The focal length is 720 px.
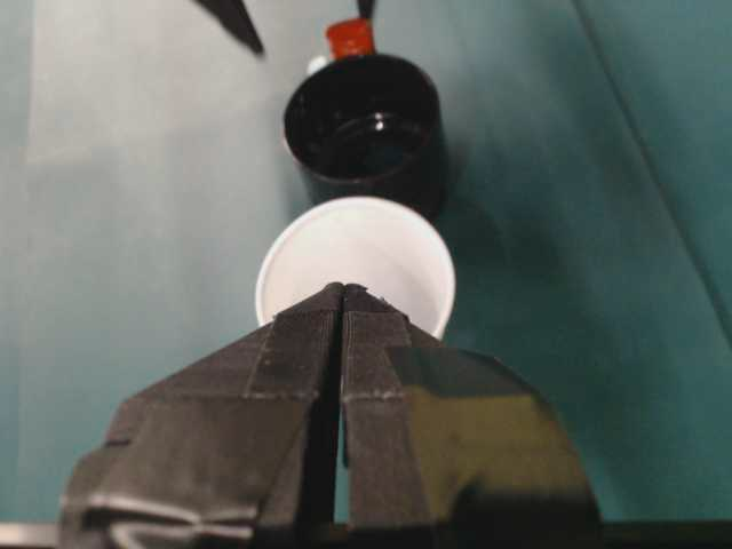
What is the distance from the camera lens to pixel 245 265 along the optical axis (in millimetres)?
377

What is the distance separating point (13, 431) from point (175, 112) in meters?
0.205

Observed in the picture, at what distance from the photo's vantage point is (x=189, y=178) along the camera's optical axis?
409 mm

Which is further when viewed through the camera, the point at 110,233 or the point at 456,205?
the point at 110,233

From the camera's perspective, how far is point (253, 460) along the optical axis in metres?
0.059

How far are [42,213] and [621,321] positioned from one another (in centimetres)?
32.8

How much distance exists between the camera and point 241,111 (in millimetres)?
423

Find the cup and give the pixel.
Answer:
(344, 243)

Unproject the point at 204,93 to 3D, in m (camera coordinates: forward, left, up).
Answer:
(0.435, 0.108, 0.131)

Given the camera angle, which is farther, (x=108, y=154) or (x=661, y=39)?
(x=108, y=154)

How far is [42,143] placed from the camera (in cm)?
44.2

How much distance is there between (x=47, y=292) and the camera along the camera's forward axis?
39.4cm

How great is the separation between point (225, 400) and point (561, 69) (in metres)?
0.372

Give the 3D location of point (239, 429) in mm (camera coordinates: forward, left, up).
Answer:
(64, 13, -11)

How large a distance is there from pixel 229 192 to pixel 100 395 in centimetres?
12.9

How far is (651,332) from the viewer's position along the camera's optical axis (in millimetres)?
323

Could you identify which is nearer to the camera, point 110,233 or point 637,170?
point 637,170

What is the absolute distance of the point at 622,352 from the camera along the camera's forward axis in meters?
0.322
